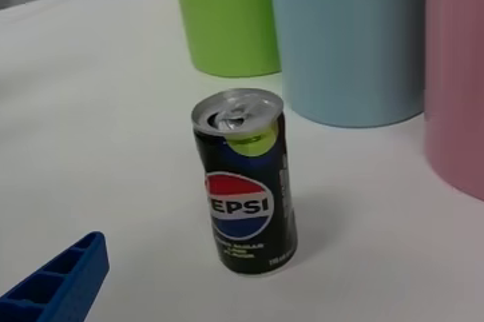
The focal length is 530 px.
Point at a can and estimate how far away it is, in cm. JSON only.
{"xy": [242, 147], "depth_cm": 27.6}
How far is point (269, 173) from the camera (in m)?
0.29
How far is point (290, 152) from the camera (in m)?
0.44
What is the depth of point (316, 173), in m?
0.41
